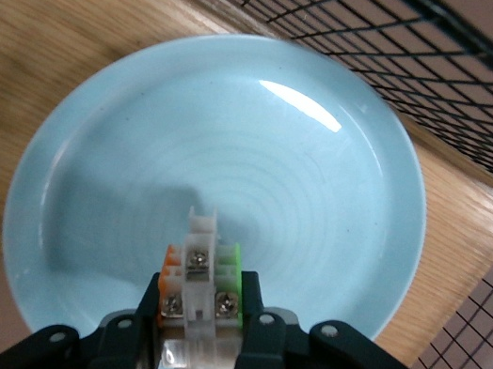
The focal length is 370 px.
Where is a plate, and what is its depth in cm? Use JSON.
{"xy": [320, 199], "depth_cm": 17.8}
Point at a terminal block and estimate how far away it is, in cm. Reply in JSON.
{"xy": [198, 279], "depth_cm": 12.7}
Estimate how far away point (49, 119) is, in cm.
13.6
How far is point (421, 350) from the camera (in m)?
0.223
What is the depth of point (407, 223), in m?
0.178
